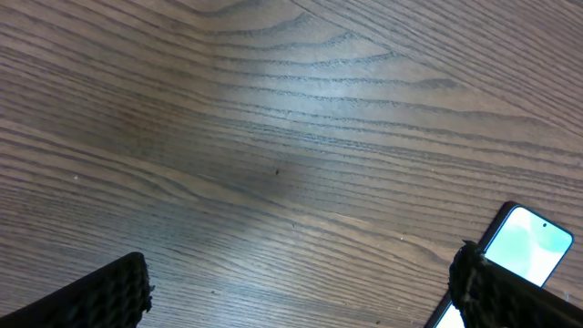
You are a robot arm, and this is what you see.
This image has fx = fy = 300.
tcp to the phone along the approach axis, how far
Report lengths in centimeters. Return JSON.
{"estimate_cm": 11.7}
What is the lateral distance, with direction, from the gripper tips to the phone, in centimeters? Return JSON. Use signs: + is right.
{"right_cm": 19.2}
